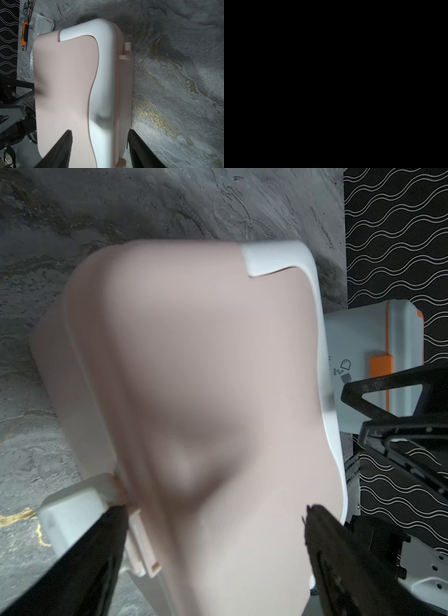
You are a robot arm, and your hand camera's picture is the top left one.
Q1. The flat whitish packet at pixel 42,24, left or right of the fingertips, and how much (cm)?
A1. left by 23.6 cm

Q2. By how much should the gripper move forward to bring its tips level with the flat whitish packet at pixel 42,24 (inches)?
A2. approximately 14.2 in

